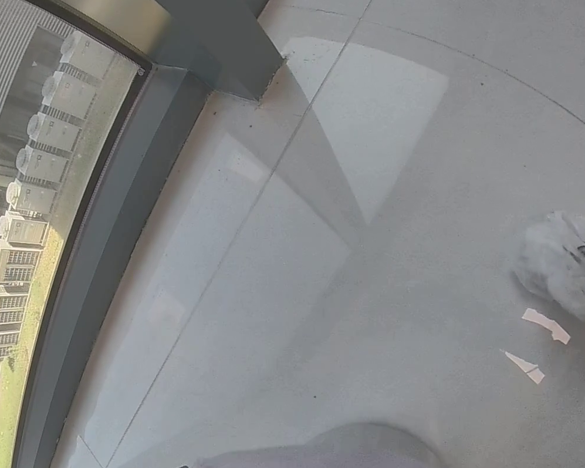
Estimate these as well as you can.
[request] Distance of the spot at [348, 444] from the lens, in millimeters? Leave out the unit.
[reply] 261
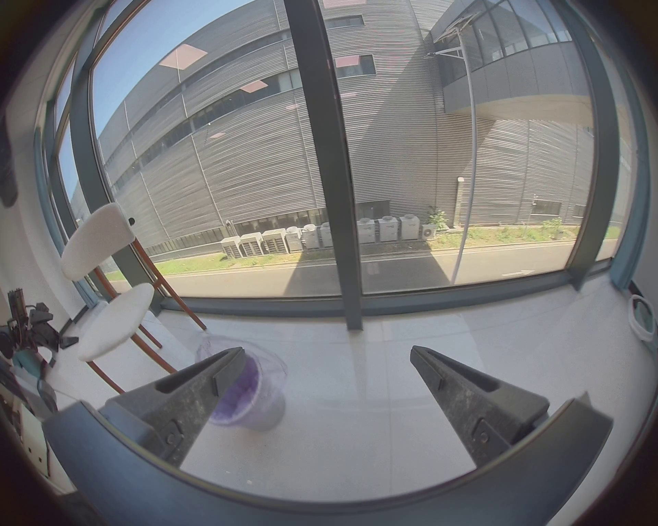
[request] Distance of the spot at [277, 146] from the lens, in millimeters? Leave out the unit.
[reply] 501
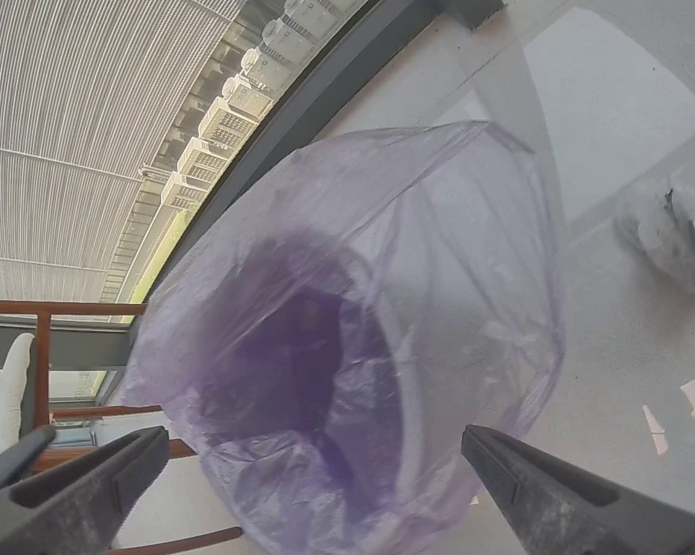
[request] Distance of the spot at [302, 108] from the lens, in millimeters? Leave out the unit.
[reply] 486
